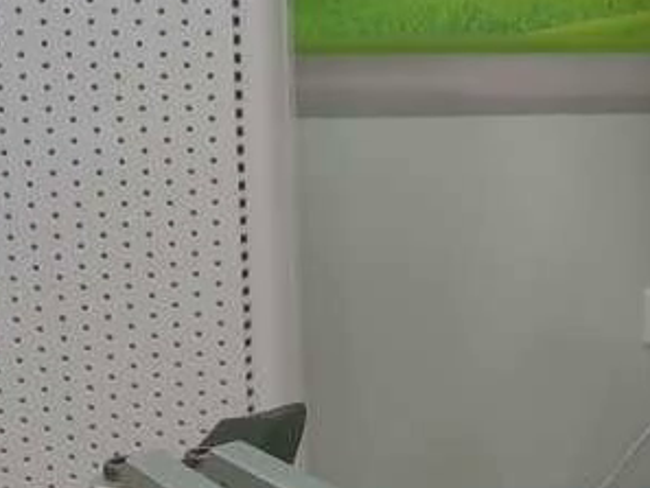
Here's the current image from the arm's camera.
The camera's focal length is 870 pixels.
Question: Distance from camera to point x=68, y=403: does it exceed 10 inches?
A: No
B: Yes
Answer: B

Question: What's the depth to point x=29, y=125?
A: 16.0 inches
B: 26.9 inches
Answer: B

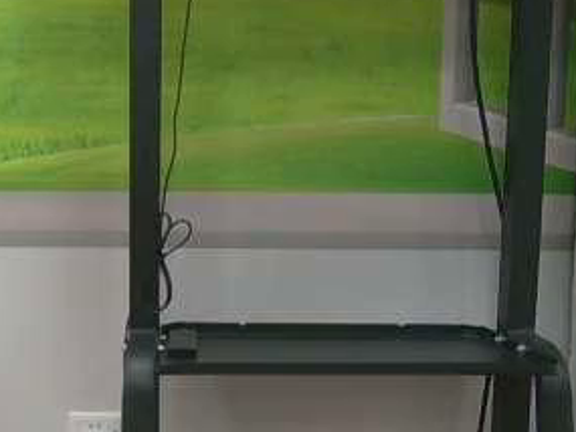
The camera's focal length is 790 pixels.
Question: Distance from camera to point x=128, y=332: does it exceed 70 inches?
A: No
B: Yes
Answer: A

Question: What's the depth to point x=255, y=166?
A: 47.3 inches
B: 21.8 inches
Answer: A

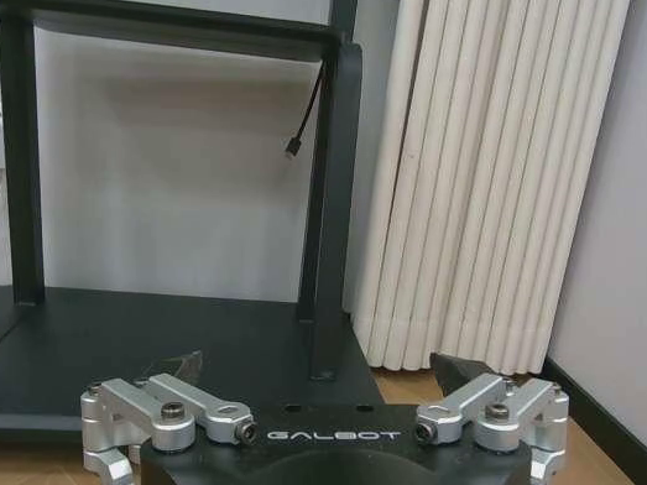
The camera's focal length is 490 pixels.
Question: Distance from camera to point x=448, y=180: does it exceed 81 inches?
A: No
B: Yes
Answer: A

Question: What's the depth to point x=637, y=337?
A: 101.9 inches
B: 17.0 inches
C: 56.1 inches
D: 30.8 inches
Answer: D

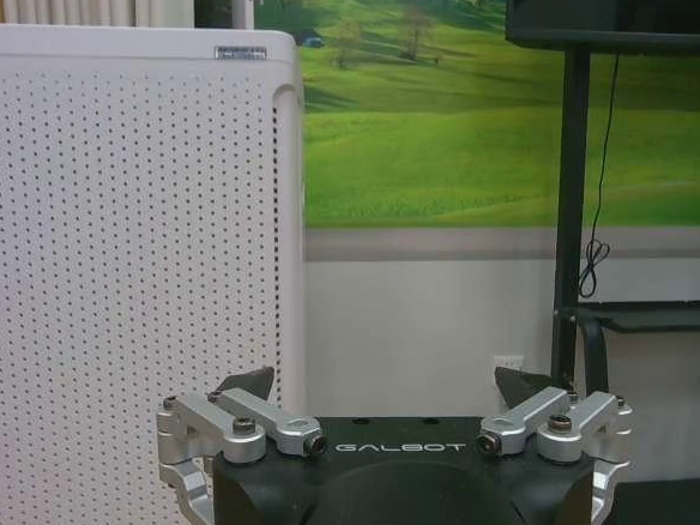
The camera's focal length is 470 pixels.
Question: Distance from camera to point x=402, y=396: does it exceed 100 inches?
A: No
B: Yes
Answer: A

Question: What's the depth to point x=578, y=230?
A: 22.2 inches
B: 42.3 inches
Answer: B

